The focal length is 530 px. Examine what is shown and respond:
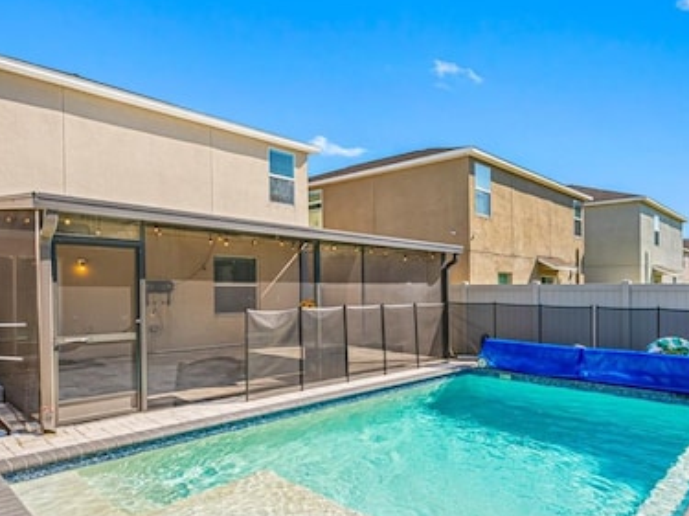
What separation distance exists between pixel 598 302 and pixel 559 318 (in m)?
0.87

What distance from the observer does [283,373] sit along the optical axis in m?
8.64

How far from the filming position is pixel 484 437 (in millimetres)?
7105

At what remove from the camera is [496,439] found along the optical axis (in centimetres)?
702

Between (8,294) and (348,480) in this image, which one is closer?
(348,480)

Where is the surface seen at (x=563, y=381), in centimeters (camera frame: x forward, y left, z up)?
(987, -415, -234)

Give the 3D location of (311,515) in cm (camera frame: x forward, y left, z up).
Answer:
(462, 29, -230)

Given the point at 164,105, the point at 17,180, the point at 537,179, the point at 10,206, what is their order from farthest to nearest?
1. the point at 537,179
2. the point at 164,105
3. the point at 17,180
4. the point at 10,206

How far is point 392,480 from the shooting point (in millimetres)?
5631

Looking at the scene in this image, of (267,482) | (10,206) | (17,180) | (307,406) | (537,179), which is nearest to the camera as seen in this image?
(267,482)

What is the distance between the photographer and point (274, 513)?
4.66m

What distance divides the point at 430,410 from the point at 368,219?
9.05 metres

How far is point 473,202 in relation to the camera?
14.7 metres

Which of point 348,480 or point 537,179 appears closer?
point 348,480

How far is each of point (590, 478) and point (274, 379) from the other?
484cm

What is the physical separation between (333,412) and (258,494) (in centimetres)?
312

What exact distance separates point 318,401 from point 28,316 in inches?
162

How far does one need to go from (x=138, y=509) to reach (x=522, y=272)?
1432cm

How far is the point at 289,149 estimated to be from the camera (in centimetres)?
1371

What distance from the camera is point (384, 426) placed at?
767cm

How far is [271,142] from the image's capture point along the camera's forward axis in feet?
43.4

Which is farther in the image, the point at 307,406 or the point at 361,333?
the point at 361,333

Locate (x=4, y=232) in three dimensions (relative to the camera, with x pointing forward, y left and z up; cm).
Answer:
(707, 443, 32)
